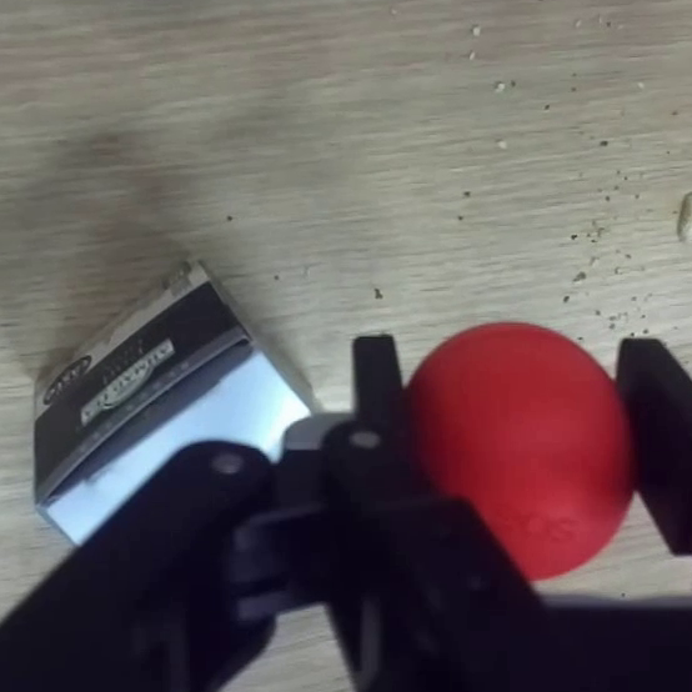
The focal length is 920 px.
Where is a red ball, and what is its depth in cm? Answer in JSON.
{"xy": [519, 416], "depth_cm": 14.5}
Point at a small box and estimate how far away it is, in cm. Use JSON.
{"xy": [175, 382], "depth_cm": 22.9}
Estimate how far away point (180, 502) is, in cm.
10.9
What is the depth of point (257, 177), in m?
0.296
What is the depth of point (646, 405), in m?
0.154
